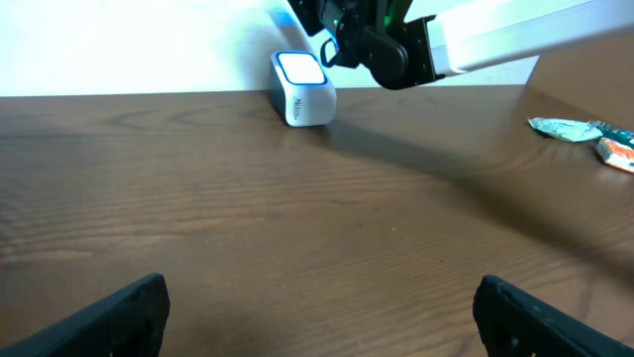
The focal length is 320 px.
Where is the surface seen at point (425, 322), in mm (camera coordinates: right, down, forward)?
(92, 124, 276)

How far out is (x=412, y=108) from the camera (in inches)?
26.49

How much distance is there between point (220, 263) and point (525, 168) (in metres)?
0.50

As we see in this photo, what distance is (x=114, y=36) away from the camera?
487 millimetres

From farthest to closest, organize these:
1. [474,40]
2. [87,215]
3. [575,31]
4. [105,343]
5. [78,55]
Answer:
[78,55] > [87,215] > [474,40] > [575,31] > [105,343]

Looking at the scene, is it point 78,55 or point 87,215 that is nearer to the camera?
point 87,215

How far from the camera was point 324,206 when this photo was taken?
380 mm

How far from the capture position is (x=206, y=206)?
35.0 centimetres

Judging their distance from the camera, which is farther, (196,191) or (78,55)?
(78,55)

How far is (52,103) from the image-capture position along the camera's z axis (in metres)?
0.47

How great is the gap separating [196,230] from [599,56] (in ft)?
3.30

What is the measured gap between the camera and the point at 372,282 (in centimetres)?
30.3

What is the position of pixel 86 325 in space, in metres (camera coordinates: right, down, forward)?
(-0.050, 0.031, 0.068)

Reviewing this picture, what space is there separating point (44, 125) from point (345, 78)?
20.71 inches

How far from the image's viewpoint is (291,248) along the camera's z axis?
322 millimetres

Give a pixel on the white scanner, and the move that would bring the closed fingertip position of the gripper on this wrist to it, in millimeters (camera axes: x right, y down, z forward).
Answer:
(302, 87), offset (-25, -175, 401)

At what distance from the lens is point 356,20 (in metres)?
0.33

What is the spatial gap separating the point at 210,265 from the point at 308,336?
0.11 m
